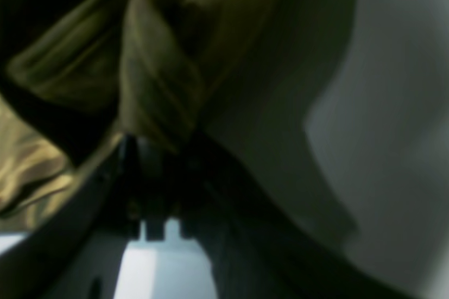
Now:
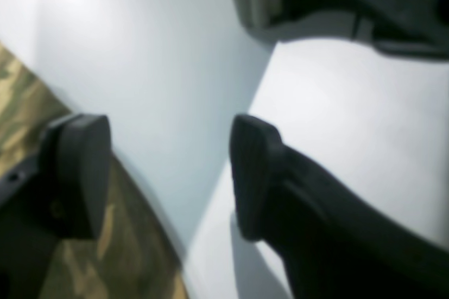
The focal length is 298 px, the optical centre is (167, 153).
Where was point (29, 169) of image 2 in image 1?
on the gripper
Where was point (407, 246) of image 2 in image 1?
on the gripper
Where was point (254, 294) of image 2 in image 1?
out of view
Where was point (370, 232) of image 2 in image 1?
on the gripper
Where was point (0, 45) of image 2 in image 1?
out of view
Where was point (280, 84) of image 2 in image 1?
out of view
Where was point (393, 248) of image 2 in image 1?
on the gripper
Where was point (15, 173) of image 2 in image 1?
on the gripper
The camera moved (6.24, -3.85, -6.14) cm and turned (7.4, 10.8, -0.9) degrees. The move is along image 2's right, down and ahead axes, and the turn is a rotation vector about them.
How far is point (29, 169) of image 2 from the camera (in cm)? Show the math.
In image 1: it moves with the camera, so can't triangulate
Estimated depth ≈ 8.4 cm
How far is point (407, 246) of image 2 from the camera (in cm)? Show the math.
In image 1: it moves with the camera, so can't triangulate
Estimated depth ≈ 5.4 cm
